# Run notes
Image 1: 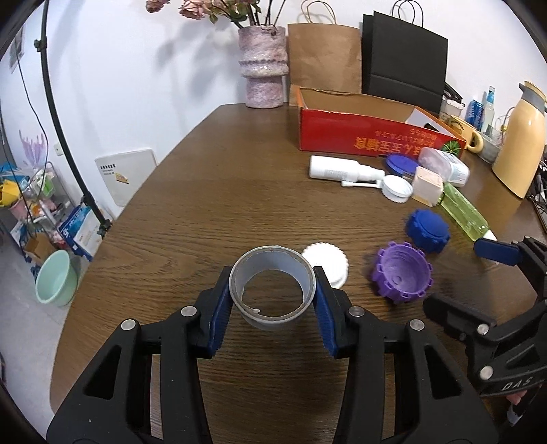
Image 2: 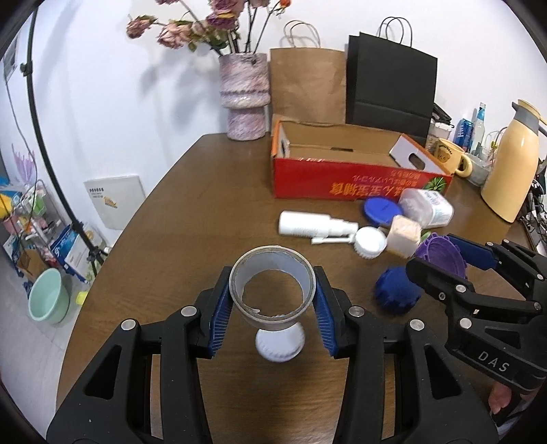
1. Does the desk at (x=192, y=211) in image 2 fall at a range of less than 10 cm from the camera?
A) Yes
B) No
B) No
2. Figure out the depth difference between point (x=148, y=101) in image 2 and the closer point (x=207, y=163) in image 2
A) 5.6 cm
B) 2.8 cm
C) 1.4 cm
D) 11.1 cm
D) 11.1 cm
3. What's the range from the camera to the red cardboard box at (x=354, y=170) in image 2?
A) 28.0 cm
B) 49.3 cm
A) 28.0 cm
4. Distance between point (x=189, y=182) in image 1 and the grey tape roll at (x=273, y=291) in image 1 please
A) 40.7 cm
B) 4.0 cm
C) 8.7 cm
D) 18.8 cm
D) 18.8 cm
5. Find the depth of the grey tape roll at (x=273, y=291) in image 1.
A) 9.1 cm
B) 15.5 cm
B) 15.5 cm
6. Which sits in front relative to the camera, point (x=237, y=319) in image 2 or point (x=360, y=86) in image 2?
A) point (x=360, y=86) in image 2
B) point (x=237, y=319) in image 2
B) point (x=237, y=319) in image 2
